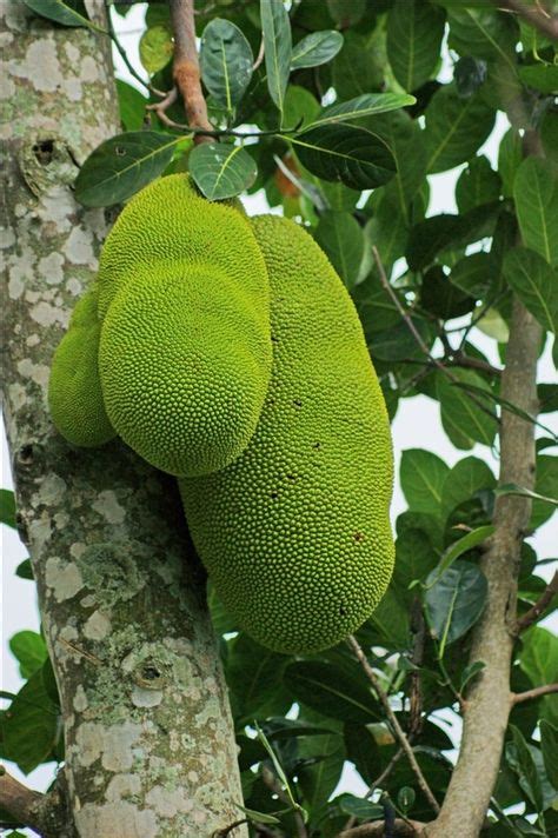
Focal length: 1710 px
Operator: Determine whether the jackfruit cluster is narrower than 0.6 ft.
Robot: No.
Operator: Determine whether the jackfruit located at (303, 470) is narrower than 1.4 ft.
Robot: Yes.
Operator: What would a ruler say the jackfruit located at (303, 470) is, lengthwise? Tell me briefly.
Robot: Somewhere around 1.3 ft.
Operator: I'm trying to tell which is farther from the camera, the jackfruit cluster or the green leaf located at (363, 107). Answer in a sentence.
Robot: It's the green leaf.
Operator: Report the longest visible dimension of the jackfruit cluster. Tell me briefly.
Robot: 1.5 ft, roughly.
